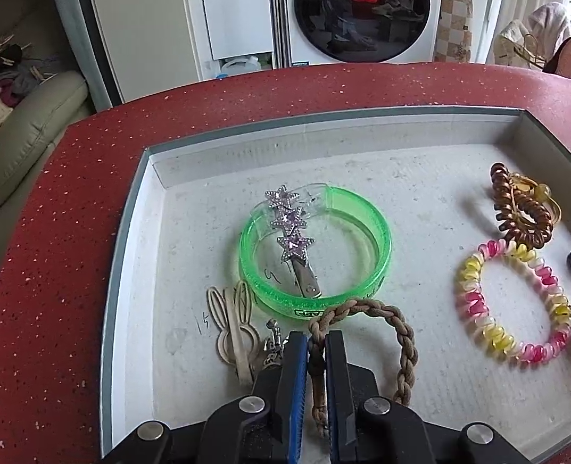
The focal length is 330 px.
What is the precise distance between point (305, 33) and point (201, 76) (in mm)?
424

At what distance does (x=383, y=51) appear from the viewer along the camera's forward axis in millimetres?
1078

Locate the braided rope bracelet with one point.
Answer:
(395, 335)

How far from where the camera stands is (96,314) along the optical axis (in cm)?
16.3

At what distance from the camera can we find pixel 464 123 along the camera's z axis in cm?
21.0

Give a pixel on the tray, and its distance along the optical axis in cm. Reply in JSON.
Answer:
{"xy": [331, 127], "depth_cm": 20.5}

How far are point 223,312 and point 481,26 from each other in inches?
62.41

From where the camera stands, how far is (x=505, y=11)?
0.789 metres

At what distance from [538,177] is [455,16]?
1244 millimetres

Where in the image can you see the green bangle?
[315, 250]

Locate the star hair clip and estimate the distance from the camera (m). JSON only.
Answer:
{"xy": [291, 234], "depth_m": 0.154}

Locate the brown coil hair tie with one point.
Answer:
[522, 213]

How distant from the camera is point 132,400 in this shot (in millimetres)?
113

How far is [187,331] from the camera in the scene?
0.147 meters

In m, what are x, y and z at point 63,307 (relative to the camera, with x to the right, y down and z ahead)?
(-0.141, 0.044, 0.169)

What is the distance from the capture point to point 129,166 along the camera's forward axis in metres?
0.250

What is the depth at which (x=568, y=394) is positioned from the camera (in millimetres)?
99

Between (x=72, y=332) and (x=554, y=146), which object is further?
(x=554, y=146)

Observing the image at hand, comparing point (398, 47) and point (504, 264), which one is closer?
point (504, 264)

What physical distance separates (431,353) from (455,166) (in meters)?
0.139

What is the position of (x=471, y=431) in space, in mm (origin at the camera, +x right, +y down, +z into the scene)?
(44, 47, 58)

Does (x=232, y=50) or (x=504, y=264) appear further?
(x=232, y=50)
